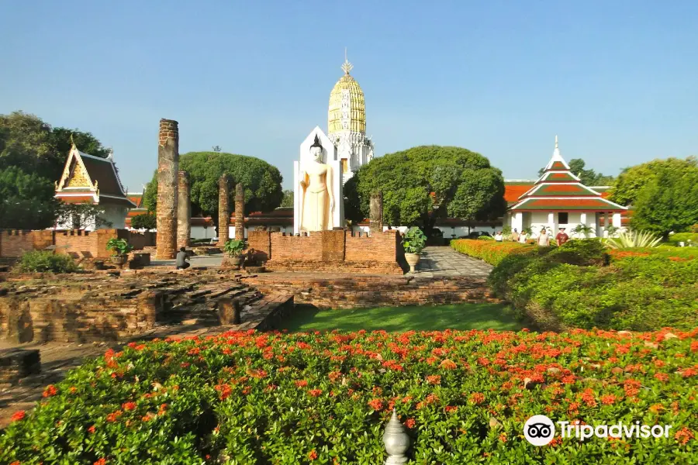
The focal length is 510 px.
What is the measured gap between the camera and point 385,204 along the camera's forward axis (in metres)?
36.7

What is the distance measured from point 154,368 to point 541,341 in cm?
342

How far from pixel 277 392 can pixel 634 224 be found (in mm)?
24164

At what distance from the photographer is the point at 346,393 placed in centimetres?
329

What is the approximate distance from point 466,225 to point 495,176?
9.19 metres

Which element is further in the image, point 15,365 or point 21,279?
point 21,279

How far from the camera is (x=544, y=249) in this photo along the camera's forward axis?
11.3m

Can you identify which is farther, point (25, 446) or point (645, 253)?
point (645, 253)

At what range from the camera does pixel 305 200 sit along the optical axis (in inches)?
712

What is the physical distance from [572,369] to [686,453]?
1272 millimetres

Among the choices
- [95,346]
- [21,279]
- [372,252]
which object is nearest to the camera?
[95,346]

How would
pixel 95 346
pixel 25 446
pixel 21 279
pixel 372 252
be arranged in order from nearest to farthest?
pixel 25 446 < pixel 95 346 < pixel 21 279 < pixel 372 252

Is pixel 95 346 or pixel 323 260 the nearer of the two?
pixel 95 346

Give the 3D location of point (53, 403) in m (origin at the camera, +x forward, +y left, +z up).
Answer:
(3.18, 1.85, -1.07)

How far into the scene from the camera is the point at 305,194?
59.5ft

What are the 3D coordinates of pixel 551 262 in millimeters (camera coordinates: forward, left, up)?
(8969, -3568, -527)

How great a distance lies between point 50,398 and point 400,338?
9.61 ft

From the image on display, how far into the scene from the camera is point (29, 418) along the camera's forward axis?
9.99 ft

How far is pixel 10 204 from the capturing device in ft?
75.7

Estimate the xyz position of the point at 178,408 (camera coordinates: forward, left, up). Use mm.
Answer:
(3100, 1039, -1072)

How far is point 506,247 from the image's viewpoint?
18422mm

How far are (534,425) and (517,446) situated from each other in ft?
0.67

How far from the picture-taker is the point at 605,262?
33.3ft
